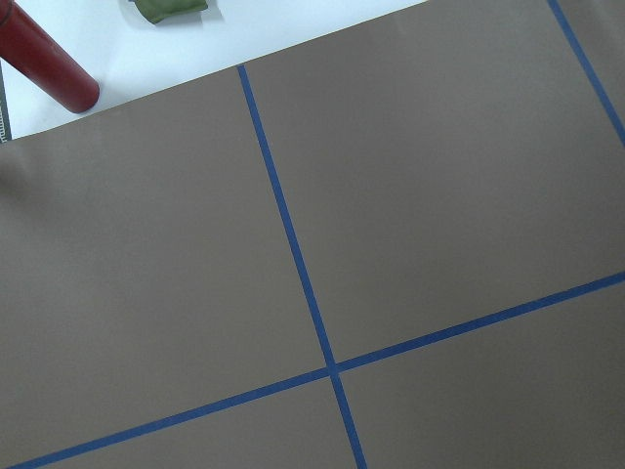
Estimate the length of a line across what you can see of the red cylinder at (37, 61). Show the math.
Actual size ≈ 6.0 cm
Opposite edges: (25, 74), (55, 43)
Apparent size = √((55 − 25)² + (74 − 43)²) = 43 px
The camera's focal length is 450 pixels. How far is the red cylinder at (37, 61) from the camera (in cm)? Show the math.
Distance = focal length × actual size / apparent size = 450 × 6.0 / 43 = 62.8 cm
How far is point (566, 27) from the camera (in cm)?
55.9
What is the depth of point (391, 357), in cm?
49.6
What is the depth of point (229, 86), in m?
0.587
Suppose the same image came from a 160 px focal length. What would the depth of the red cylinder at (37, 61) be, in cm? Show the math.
Distance = focal length × actual size / apparent size = 160 × 6.0 / 43 = 22.3 cm
